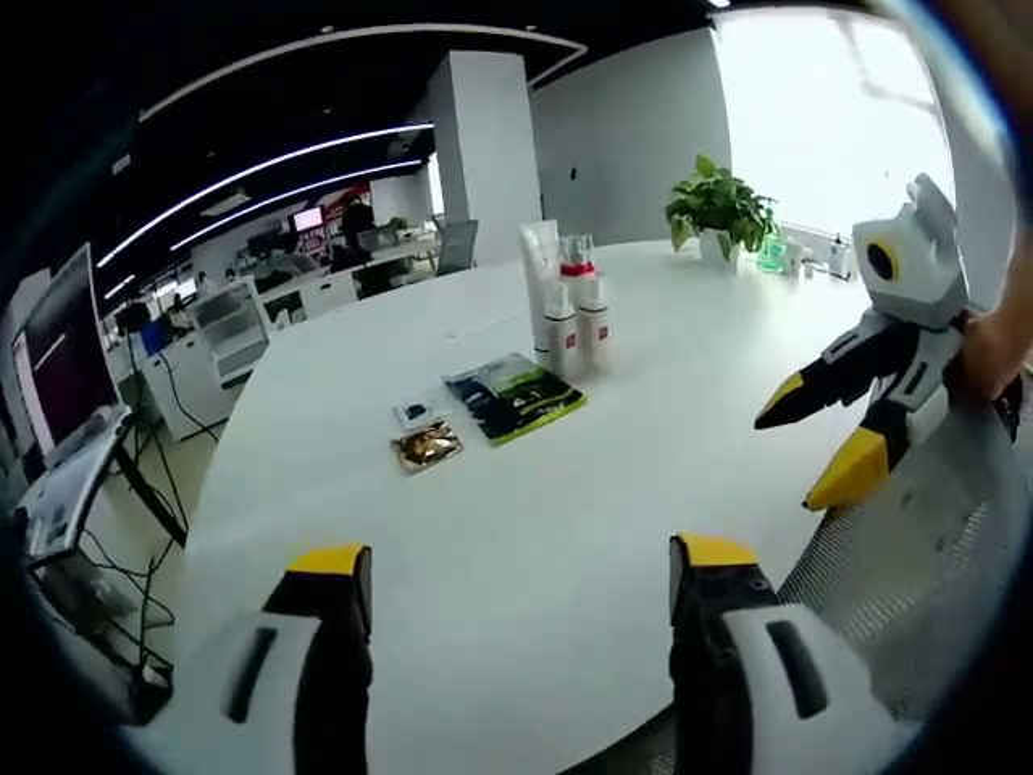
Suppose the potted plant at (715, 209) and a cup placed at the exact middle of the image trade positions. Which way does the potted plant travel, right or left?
left
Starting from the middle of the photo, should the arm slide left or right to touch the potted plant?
right
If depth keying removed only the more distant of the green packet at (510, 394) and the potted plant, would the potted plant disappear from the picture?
yes
